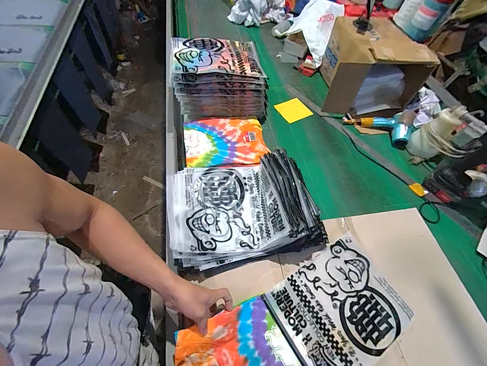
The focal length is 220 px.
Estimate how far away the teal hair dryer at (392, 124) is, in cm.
86.5
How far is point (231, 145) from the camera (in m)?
0.75
